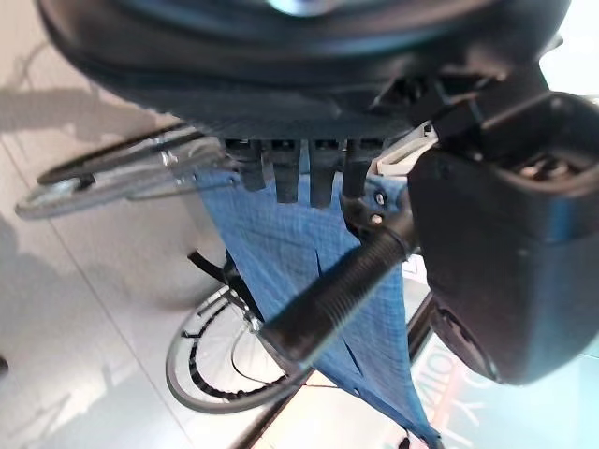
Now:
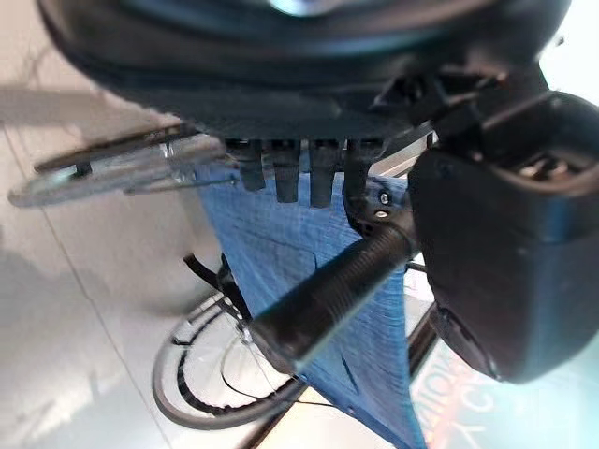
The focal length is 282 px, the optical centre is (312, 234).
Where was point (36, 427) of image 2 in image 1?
[55, 420]
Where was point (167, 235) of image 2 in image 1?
[169, 233]
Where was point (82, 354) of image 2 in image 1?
[95, 349]
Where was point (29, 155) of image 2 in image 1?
[30, 166]
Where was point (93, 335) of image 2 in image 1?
[104, 332]
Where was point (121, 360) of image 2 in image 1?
[132, 354]
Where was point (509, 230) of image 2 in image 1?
on the gripper
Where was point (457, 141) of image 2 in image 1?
on the gripper
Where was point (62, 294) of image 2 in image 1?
[72, 294]
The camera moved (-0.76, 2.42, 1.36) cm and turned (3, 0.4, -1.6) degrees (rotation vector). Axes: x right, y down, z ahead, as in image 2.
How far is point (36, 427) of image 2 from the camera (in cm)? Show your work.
Match in image 1: (55, 420)
Lens distortion: too large to triangulate
Estimated depth: about 60.1 cm
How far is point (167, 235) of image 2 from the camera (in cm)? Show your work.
Match in image 1: (169, 233)
Lens distortion: small
With the camera's turn undone = (169, 233) rotated by (-3, -0.4, 1.6) degrees = (166, 244)
Parallax in y = 244 - 235 = 9 px, too small to triangulate
Estimated depth: about 76.0 cm
